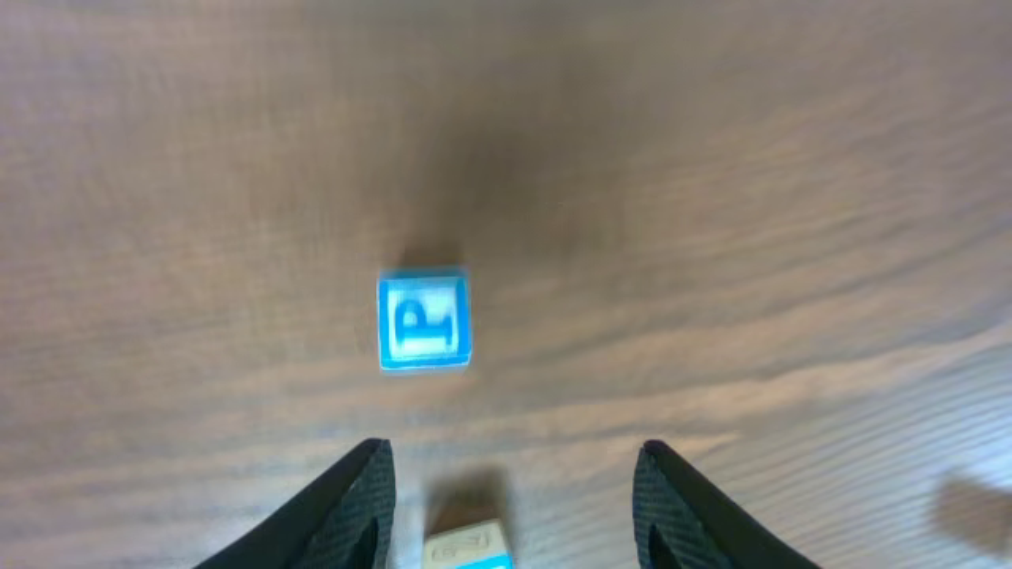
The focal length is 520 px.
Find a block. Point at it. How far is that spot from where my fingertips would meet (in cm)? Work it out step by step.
Where the fingertips would meet: at (504, 466), depth: about 9.5 cm
Block: at (422, 302), depth: about 17.3 cm
Ahead = object depth - fingertip depth = 17.3 - 9.5 = 7.8 cm
Right of the fingertips: about -2.8 cm
Down from the fingertips: about -2.8 cm
Total distance = sqrt(ahead^2 + right^2 + down^2) = sqrt(7.8^2 + (-2.8)^2 + (-2.8)^2) = 8.7 cm
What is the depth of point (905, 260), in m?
0.232
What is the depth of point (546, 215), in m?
0.213
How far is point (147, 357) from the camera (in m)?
0.188
